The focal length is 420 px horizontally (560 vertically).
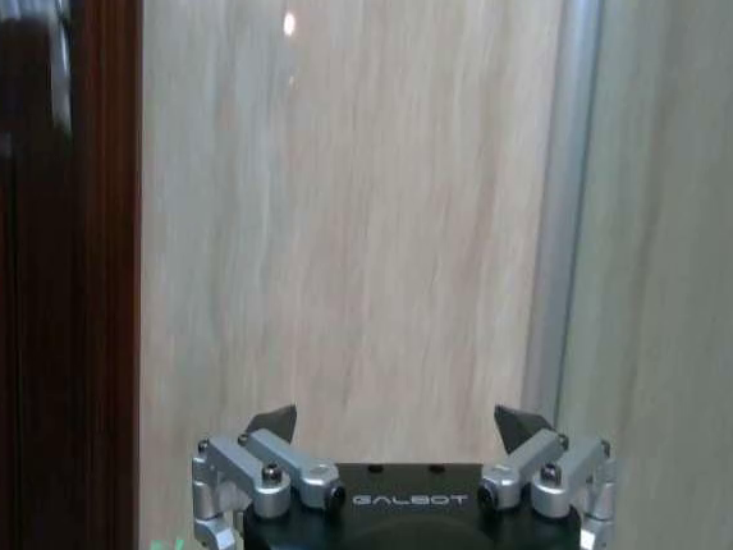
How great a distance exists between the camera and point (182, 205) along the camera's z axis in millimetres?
515

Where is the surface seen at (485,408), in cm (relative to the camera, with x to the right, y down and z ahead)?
(16.3, 13.6, 55.9)

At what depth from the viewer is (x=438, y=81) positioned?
51.5 centimetres

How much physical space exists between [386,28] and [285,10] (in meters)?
0.12

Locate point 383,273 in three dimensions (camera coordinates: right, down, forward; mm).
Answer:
(22, -2, 534)

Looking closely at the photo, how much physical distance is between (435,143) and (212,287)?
31.1cm

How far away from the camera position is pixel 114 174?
0.50 m

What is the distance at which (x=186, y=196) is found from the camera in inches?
20.24

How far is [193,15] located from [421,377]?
1.432 ft

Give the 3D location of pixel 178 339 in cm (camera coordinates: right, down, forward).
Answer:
(-23.7, 6.1, 52.9)

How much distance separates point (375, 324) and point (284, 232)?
0.14 m

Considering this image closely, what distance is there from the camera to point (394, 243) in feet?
1.74

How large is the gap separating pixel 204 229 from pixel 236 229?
3.9cm

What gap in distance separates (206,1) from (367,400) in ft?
1.37

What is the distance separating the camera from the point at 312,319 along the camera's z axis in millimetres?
535

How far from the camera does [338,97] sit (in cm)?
51.1

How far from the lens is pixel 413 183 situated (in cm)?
52.5

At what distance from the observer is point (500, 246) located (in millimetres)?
535
